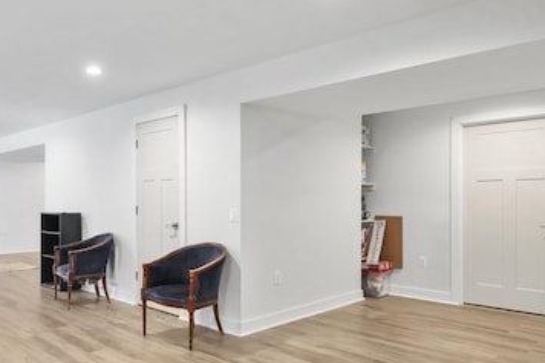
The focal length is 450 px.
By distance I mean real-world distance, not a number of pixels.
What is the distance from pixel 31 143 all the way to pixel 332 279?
5427mm

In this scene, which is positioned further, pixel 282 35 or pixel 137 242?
pixel 137 242

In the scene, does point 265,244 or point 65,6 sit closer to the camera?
point 65,6

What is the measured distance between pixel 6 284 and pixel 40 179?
4.97 metres

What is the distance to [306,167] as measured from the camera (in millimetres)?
5012

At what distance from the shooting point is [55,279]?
17.8 feet

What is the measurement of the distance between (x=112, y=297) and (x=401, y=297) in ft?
12.2

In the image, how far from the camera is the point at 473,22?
3031 mm

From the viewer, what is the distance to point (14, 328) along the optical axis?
4086mm

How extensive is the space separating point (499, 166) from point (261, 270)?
3.04 meters

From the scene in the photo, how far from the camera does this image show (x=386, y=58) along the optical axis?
334 cm

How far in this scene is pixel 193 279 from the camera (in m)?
3.77

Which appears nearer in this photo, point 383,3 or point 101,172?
point 383,3

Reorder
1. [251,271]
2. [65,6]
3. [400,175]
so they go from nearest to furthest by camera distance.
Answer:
[65,6], [251,271], [400,175]

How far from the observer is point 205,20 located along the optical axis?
3101mm

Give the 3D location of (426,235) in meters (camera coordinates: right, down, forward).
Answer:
(1.87, 0.68, 5.97)

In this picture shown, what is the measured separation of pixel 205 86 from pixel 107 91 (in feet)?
3.94

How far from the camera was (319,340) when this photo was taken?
409cm

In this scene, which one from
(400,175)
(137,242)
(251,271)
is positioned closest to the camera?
(251,271)

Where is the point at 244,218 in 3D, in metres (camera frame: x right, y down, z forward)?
(-0.29, 0.35, 4.23)

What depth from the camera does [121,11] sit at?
287 centimetres

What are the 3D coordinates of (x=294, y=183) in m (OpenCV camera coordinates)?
(0.20, 0.02, 4.84)

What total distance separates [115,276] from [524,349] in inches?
172
